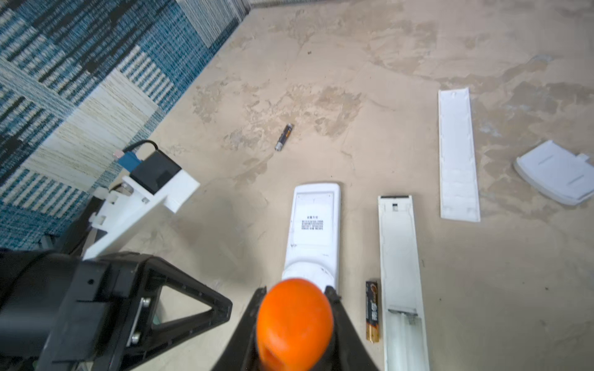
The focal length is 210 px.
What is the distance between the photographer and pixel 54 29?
38.2 cm

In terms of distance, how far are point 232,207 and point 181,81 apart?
0.456 metres

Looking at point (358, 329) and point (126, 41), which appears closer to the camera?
point (358, 329)

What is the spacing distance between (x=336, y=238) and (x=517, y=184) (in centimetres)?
16.8

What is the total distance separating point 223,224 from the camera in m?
0.290

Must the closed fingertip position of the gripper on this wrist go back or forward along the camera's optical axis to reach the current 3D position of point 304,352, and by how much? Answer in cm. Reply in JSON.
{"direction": "back", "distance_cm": 3.9}

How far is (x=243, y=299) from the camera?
0.233 metres

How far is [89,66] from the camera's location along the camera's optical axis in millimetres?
429

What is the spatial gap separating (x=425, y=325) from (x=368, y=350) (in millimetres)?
50

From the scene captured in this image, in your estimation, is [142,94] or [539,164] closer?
[539,164]

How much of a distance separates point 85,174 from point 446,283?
0.686 metres

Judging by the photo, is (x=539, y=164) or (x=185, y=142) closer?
(x=539, y=164)

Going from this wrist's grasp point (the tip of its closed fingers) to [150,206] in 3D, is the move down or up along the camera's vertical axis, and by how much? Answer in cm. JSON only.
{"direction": "up", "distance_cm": 3.3}

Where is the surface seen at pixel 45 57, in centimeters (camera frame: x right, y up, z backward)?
(-45.5, 21.6, -38.3)

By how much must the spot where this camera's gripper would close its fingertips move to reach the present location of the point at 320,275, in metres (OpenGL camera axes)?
(0.026, -0.031, -0.102)

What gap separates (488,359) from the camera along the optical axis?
0.150 metres

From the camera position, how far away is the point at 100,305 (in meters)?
0.118

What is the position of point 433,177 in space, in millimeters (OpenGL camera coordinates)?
(144, 5, -216)

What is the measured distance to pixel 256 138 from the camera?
1.117 ft

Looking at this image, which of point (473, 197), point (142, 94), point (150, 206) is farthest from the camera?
point (142, 94)

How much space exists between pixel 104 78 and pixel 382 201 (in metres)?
0.600

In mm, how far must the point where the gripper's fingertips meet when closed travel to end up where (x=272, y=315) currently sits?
37

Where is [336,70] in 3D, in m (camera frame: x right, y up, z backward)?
(0.070, 0.171, -0.340)

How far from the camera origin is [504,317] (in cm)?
15.6

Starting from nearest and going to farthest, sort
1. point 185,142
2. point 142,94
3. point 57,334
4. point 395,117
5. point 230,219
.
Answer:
point 57,334 < point 395,117 < point 230,219 < point 185,142 < point 142,94

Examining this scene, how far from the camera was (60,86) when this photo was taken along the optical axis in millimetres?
408
